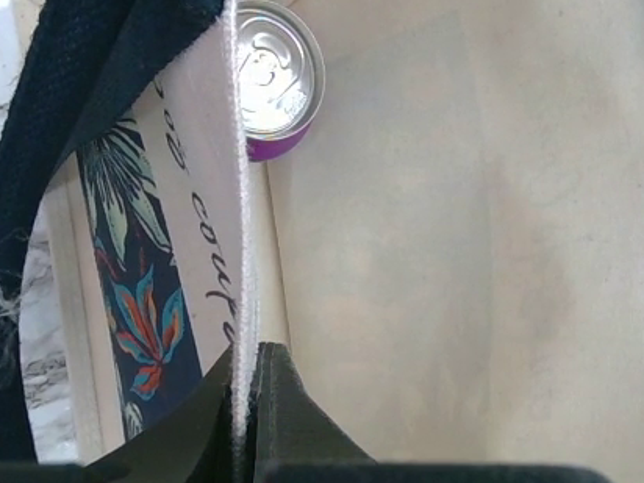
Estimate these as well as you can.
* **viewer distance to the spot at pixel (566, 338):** 0.23 m
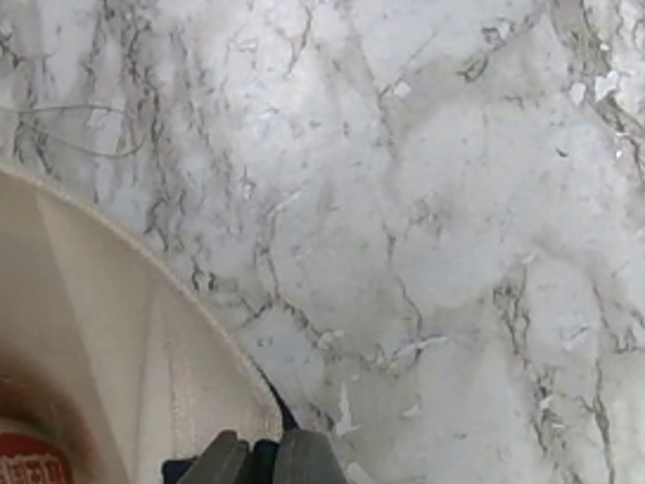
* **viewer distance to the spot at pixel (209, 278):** 0.37 m
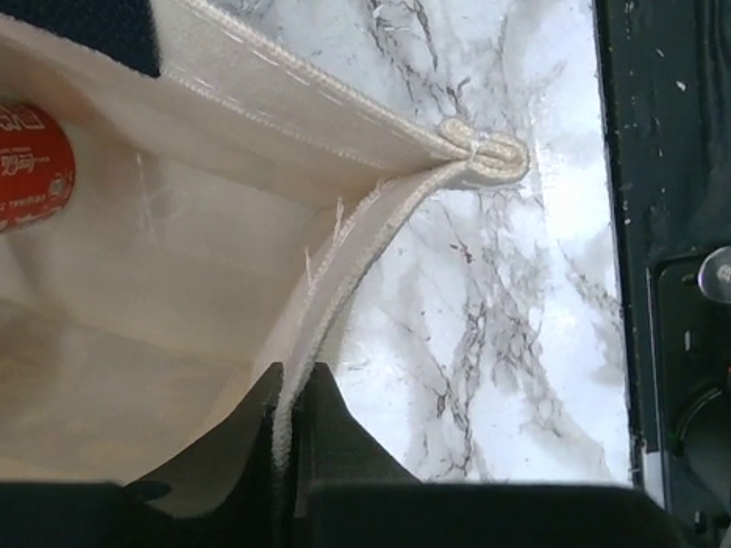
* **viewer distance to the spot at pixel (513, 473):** 0.36 m
